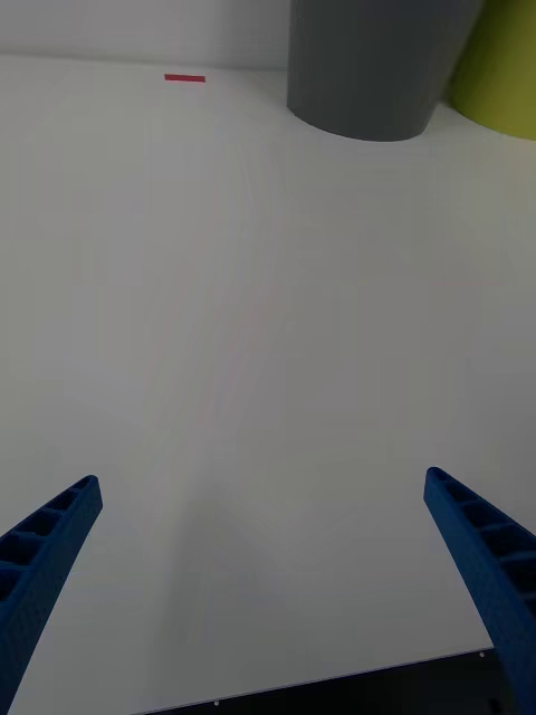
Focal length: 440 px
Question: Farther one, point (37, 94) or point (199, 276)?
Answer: point (37, 94)

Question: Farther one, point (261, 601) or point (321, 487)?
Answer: point (321, 487)

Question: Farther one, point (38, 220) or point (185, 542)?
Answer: point (38, 220)

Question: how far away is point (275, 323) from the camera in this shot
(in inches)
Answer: 10.3 in

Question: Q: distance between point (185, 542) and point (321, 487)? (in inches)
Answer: 2.5 in

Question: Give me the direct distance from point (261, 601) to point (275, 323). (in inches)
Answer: 5.8 in

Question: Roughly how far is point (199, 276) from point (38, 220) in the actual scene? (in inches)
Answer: 5.0 in

